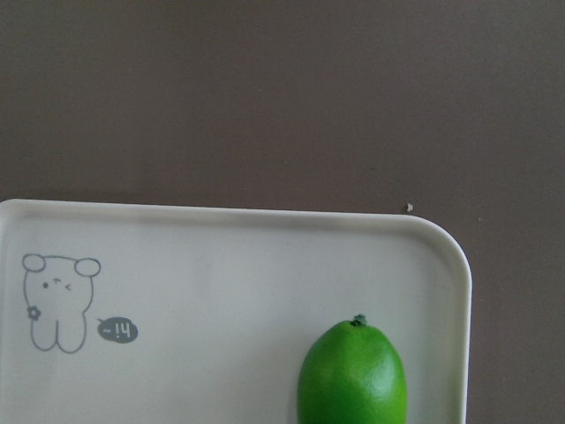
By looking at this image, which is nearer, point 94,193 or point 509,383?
point 509,383

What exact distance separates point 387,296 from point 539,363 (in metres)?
0.082

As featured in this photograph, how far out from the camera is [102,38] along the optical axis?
10.49 inches

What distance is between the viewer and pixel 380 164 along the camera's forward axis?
0.745 feet

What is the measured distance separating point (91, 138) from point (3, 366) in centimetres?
16.6

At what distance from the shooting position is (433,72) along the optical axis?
22.2cm

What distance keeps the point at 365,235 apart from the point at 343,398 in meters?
0.085

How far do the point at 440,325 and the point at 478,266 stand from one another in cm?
3.7

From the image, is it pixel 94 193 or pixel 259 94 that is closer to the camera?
pixel 259 94

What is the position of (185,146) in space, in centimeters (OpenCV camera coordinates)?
(-6.0, -4.0, 25.2)

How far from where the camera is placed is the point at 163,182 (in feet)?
0.835

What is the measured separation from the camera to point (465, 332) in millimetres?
211

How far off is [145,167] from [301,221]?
10.6cm

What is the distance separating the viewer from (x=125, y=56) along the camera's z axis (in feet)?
0.861

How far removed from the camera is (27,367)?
0.890 ft

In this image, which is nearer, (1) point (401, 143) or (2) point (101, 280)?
(1) point (401, 143)

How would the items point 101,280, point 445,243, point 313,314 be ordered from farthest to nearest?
point 101,280 > point 313,314 > point 445,243

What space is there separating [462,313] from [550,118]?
0.361ft

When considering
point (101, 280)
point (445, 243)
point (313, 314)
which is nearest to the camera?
point (445, 243)

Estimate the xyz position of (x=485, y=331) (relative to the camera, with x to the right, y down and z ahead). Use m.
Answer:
(0.106, 0.064, 0.214)

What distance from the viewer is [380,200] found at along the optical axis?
0.227 metres

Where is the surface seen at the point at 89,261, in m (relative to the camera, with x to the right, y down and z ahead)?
(-0.125, 0.032, 0.263)

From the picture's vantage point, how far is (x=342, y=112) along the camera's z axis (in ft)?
0.762
